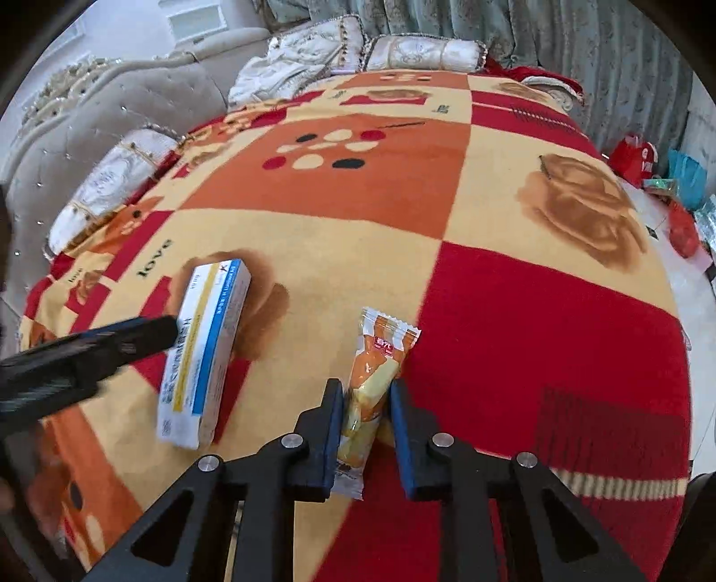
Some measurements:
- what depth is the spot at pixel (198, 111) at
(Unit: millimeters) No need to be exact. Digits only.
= 888
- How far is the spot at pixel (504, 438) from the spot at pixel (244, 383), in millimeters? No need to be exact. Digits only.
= 142
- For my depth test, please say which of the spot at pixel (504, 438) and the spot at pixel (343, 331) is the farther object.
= spot at pixel (343, 331)
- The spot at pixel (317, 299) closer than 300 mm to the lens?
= Yes
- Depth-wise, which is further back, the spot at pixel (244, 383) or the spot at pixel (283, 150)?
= spot at pixel (283, 150)
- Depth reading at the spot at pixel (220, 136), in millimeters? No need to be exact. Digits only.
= 694
